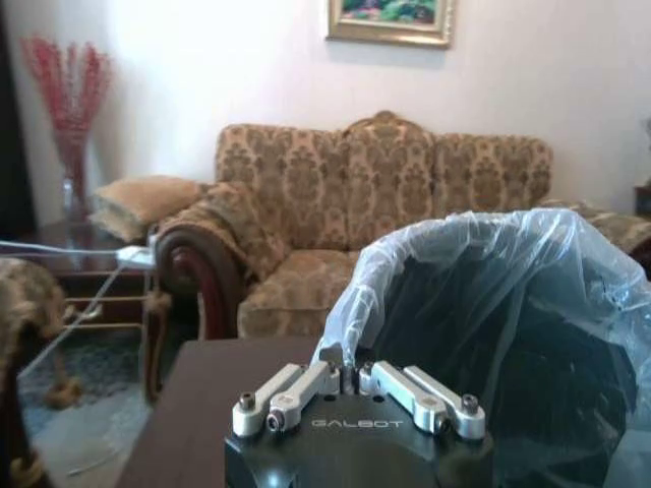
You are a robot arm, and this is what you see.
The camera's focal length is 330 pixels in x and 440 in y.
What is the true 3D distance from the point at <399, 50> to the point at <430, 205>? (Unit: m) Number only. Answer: 0.83
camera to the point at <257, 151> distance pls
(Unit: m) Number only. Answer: 1.89
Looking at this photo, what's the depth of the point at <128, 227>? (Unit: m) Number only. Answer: 1.63
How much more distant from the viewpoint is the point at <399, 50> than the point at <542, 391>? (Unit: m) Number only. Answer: 1.95
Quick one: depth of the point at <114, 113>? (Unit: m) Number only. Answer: 2.05
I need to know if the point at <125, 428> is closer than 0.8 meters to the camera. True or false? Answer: false
